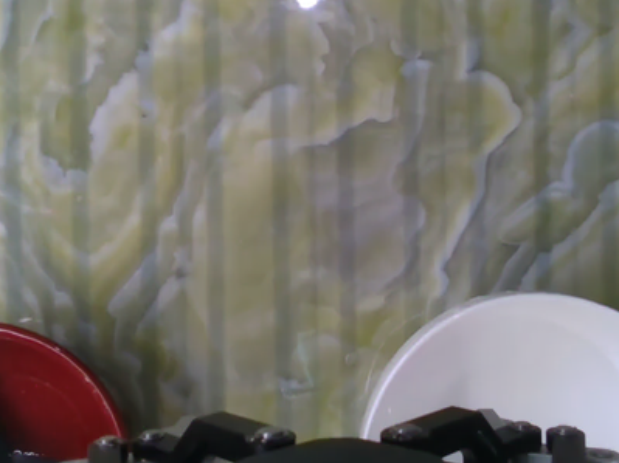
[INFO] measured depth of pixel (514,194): 42.2 centimetres
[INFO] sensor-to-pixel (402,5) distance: 42.3 centimetres
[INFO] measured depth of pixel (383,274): 42.6 centimetres
